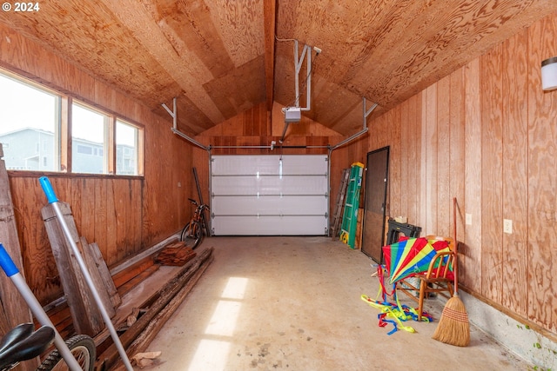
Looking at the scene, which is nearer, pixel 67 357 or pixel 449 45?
pixel 67 357

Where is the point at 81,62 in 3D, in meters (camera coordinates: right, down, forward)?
(-1.89, -1.18, 2.21)

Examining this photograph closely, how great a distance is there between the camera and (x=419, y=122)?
2912 mm

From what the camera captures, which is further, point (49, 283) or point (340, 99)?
point (340, 99)

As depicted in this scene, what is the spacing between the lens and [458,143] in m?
2.28

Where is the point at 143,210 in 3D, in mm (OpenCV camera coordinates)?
(-2012, 375, 3426)

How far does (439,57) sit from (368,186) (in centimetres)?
249

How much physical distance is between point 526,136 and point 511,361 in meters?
1.59

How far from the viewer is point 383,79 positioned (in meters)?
2.95

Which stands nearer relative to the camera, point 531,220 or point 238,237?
point 531,220

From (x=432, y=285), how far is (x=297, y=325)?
1.54 metres

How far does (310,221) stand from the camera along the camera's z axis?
18.2ft

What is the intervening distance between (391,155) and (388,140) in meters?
0.27

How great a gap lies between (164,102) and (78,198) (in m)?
1.94

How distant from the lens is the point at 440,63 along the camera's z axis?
2.29 meters

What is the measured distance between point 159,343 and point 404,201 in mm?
3238

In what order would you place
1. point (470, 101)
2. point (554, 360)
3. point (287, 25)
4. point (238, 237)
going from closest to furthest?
point (554, 360) → point (470, 101) → point (287, 25) → point (238, 237)

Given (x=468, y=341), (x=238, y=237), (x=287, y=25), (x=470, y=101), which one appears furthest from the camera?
(x=238, y=237)

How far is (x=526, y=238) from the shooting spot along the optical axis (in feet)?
5.40

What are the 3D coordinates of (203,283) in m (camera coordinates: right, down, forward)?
(-0.93, 1.22, 2.85)

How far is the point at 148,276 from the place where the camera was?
3.04 meters

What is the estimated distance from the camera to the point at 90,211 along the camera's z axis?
238 cm

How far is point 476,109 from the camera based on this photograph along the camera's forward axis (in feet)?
6.73
